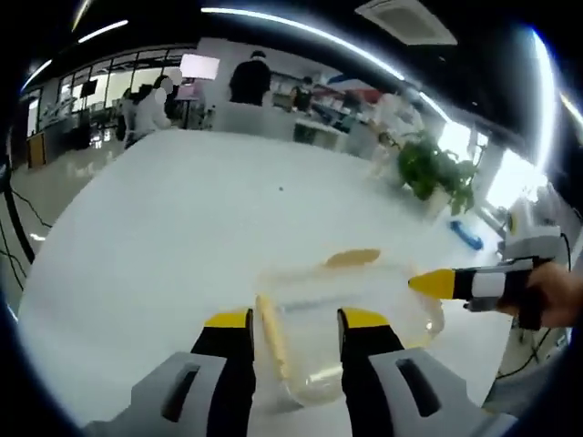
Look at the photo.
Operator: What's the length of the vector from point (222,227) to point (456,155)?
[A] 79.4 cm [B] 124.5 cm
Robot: [A] 79.4 cm
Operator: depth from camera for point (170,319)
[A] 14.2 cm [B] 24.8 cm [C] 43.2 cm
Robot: [A] 14.2 cm
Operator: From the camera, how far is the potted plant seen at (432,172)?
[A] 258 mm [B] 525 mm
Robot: [B] 525 mm
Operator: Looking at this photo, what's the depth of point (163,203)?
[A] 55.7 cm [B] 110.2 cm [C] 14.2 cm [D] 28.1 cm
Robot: [D] 28.1 cm
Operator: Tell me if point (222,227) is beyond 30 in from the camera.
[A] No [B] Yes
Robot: [A] No
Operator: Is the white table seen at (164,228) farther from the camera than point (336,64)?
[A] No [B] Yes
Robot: [A] No
